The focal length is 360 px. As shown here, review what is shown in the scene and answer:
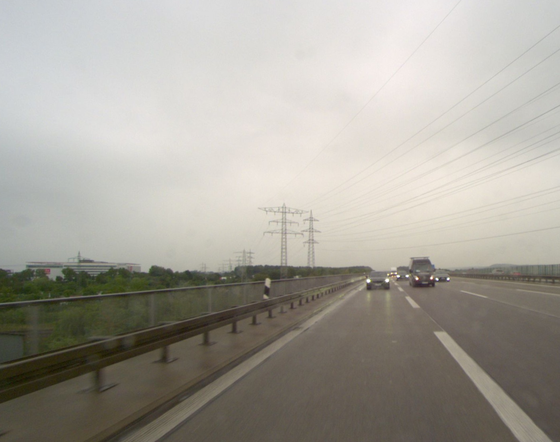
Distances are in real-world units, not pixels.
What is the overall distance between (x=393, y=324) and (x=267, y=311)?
396cm

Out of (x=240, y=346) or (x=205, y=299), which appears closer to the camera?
(x=240, y=346)

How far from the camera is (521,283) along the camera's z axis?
29830 mm

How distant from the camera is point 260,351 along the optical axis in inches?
296

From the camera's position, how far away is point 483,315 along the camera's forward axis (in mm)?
11195

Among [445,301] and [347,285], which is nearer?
[445,301]

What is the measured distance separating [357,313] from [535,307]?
750 centimetres

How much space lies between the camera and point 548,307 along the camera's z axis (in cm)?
1247

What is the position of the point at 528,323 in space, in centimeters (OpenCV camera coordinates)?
(745, 299, 927)

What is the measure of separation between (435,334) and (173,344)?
6.36 metres

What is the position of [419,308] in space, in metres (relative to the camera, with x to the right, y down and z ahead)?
(5.91, 3.67, 14.30)

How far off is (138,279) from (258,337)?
136 ft

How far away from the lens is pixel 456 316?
37.7 ft

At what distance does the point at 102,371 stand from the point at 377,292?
23.8 metres

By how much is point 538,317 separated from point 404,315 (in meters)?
4.63

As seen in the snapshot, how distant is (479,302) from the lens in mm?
15525

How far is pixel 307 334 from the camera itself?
9498 mm

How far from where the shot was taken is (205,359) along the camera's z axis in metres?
6.79

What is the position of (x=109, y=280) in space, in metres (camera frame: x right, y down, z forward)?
(-18.85, 7.19, 47.59)

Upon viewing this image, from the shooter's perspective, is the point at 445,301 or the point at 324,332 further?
the point at 445,301

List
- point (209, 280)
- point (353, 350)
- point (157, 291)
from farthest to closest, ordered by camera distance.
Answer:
point (209, 280) → point (157, 291) → point (353, 350)

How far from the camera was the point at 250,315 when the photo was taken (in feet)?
28.4

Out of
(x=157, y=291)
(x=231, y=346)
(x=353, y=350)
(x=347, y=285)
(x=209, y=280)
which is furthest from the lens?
(x=209, y=280)
